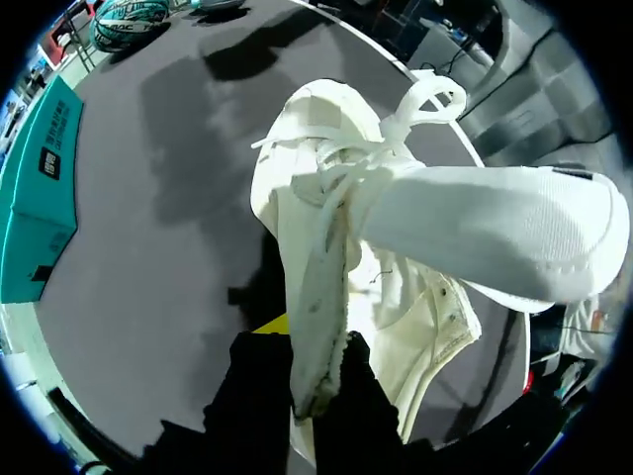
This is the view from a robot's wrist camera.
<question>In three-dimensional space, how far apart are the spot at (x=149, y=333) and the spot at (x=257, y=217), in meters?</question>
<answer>Straight line: 0.191 meters.</answer>
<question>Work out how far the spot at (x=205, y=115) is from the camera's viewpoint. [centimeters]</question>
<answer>21.2 centimeters or so.</answer>
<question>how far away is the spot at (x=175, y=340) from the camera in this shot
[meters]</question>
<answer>The depth is 0.176 meters.</answer>
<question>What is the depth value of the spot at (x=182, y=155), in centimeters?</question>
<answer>Depth: 20.2 centimeters.</answer>
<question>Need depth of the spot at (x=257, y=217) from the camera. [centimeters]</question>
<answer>Around 20.0 centimeters.</answer>
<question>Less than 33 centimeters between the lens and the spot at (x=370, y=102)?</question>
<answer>yep</answer>
